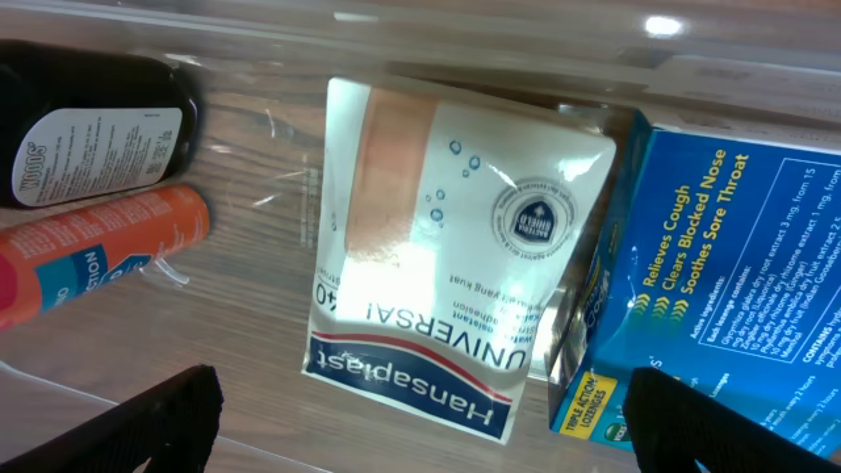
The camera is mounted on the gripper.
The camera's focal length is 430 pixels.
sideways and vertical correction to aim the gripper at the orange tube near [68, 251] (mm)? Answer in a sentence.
Move 110 mm to the left and 11 mm up.
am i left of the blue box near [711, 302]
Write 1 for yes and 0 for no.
1
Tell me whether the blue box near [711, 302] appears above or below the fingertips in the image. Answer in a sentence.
In the image, the blue box near [711, 302] is above the fingertips.
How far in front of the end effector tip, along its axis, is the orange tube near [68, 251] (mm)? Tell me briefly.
Approximately 46 mm.
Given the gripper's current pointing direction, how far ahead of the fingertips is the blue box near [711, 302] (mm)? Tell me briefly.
28 mm or so.
